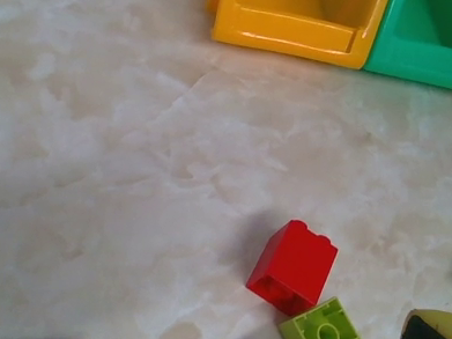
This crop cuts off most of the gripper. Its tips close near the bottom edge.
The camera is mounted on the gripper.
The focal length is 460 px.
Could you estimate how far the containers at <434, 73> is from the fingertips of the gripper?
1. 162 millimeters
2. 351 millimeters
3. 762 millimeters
2
